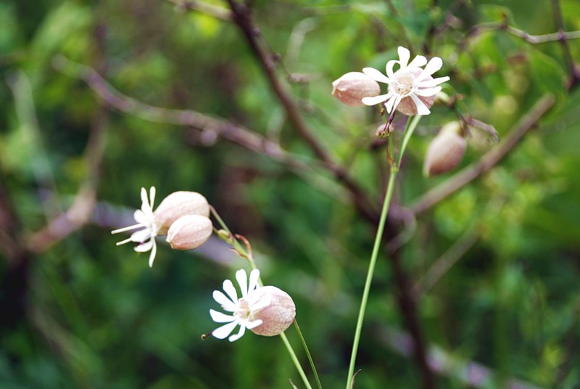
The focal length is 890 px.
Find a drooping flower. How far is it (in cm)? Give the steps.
Position in the image: (164, 218)
Edges: (117, 243), (204, 198)
Apparent size = sqrt((204 - 117)^2 + (243 - 198)^2) = 98 px
Physical size: about 2.2 cm
Distance from the camera = focal length * physical size / apparent size = 890 * 2.2 / 98 = 20.0 cm
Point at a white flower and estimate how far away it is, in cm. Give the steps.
Position in the image: (407, 83)
Edges: (362, 99), (448, 77)
Apparent size = sqrt((448 - 362)^2 + (99 - 77)^2) = 89 px
Physical size: about 1.8 cm
Distance from the camera = focal length * physical size / apparent size = 890 * 1.8 / 89 = 18.0 cm
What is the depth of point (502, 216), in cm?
29.8
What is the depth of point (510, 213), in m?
0.30
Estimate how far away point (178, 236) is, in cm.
19.3
